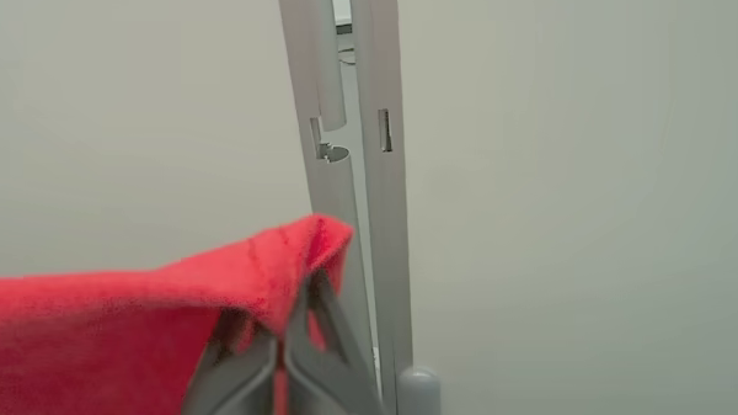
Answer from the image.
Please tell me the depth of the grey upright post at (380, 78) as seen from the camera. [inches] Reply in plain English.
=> About 18 in.
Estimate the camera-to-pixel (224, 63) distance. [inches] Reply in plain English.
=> Its depth is about 18 in.
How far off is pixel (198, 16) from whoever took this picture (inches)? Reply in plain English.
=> About 17 in from the camera.
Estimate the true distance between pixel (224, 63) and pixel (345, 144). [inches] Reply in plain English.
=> About 4 in apart.
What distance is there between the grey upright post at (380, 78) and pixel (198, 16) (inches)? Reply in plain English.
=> Roughly 6 in in a straight line.
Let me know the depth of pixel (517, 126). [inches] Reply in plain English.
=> Approximately 19 in.
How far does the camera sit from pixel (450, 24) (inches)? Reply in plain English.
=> Its depth is about 17 in.
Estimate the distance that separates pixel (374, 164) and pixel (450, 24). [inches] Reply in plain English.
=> Straight line: 5 in.
